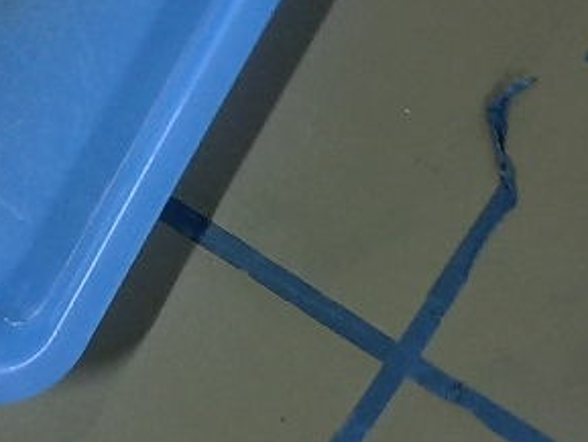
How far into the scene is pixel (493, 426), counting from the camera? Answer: 37.2 centimetres
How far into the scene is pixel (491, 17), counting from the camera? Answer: 35.5 centimetres
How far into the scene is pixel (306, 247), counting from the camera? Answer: 36.8 centimetres
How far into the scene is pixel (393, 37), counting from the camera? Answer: 35.8 centimetres
